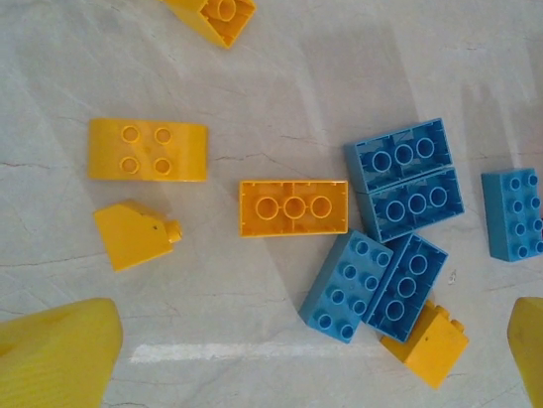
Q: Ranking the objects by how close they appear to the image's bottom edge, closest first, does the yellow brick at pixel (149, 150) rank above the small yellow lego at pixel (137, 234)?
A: no
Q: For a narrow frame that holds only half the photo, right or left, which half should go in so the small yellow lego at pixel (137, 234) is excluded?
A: right
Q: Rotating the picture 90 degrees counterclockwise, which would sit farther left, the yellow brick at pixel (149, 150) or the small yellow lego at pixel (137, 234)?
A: the yellow brick
